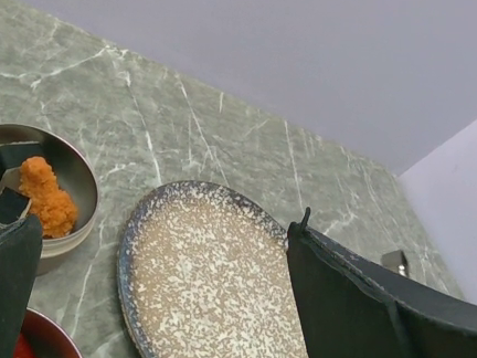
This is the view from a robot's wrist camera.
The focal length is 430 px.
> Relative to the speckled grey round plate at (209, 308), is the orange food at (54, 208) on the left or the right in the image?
Left.
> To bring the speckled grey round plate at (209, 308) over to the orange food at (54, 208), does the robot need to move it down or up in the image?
Up.
